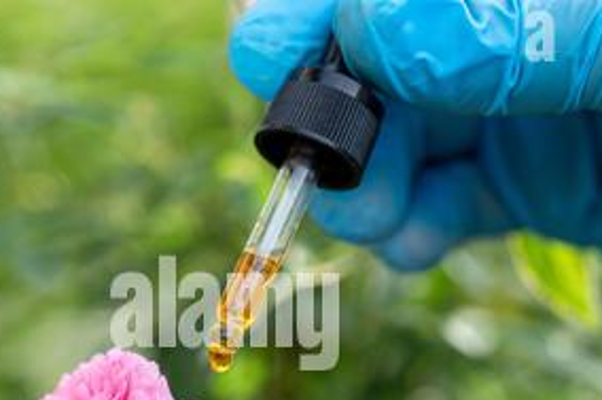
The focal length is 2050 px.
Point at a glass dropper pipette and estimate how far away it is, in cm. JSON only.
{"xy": [306, 161], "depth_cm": 40.8}
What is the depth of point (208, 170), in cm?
54.4
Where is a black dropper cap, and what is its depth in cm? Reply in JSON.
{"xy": [323, 121], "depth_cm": 40.0}
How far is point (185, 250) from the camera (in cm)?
57.0
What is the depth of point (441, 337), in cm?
55.1
